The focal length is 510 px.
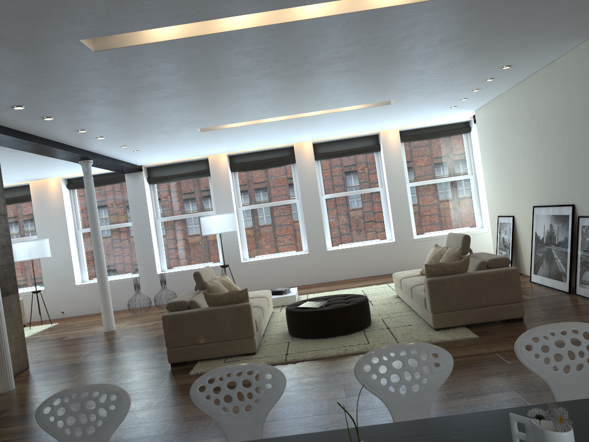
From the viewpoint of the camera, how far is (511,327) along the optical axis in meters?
5.39

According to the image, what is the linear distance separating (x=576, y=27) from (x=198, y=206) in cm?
802

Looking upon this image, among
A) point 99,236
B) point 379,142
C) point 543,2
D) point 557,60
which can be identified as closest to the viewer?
point 543,2

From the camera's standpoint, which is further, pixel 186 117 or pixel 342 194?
pixel 342 194

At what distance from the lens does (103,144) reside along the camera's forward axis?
790 cm

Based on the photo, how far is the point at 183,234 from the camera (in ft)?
36.9

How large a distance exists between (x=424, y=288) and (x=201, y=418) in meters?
3.04

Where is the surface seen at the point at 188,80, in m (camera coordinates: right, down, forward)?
(-1.08, -1.43, 5.20)

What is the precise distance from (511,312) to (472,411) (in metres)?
2.40

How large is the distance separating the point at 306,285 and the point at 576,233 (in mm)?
5571

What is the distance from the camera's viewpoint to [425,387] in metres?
2.20

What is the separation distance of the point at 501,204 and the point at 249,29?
6501 millimetres

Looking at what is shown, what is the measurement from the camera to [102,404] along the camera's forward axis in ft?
7.39

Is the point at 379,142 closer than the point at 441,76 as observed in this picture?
No

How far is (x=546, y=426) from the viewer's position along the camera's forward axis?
118cm

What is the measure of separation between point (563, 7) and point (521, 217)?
426 cm

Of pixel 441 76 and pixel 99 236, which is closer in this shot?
pixel 441 76

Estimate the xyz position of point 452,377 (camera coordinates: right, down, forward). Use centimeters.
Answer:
(128, 127, 414)

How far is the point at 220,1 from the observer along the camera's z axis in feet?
11.5

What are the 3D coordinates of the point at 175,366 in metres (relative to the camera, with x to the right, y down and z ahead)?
(-1.33, 1.62, 5.68)

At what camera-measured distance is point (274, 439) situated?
1.71 metres

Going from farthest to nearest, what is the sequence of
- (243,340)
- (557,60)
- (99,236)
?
1. (99,236)
2. (557,60)
3. (243,340)

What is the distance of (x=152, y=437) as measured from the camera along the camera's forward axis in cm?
376
